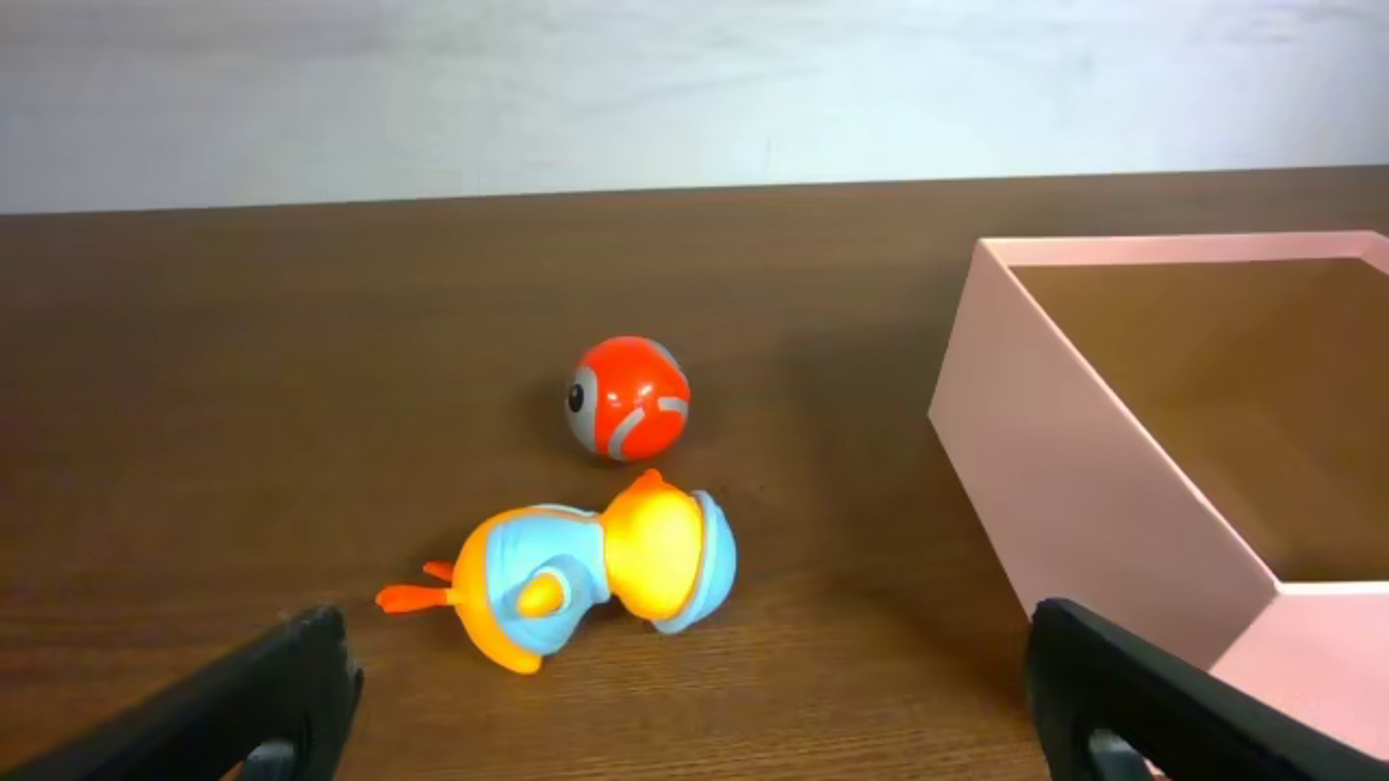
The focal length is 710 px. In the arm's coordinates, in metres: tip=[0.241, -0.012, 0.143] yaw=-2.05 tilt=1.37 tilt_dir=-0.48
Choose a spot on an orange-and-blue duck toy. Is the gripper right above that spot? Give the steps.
Orange-and-blue duck toy: pixel (589, 573)
Going straight down, the gripper lands: below the image
Offset right in the image ≈ -0.036 m
Offset up in the image ≈ 0.099 m
Image right, in the arm's axes = (cos(yaw), sin(yaw)) = (cos(-2.05), sin(-2.05)) = (-0.461, -0.887)
Image up, in the arm's axes = (-sin(yaw), cos(yaw)) = (0.887, -0.461)
Move = offset right · image right + offset up · image up = -0.036 · (-0.461, -0.887) + 0.099 · (0.887, -0.461) = (0.104, -0.014) m
Goal = tip + move = (0.241, -0.012) + (0.104, -0.014) = (0.345, -0.026) m
Length of the move = √(0.104² + (-0.014)²) = 0.105 m
Lined up (within 0.02 m)? 0.105 ≥ 0.02, so no
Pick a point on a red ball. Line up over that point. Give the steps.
Red ball: pixel (632, 395)
Going straight down, the gripper lands: below the image
Offset right in the image ≈ -0.028 m
Offset up in the image ≈ 0.190 m
Image right, in the arm's axes = (cos(yaw), sin(yaw)) = (cos(-2.05), sin(-2.05)) = (-0.461, -0.887)
Image up, in the arm's axes = (-sin(yaw), cos(yaw)) = (0.887, -0.461)
Move = offset right · image right + offset up · image up = -0.028 · (-0.461, -0.887) + 0.190 · (0.887, -0.461) = (0.181, -0.063) m
Goal = tip + move = (0.241, -0.012) + (0.181, -0.063) = (0.422, -0.075) m
Length of the move = √(0.181² + (-0.063)²) = 0.192 m
Already lined up (within 0.02 m)? 0.192 ≥ 0.02, so no
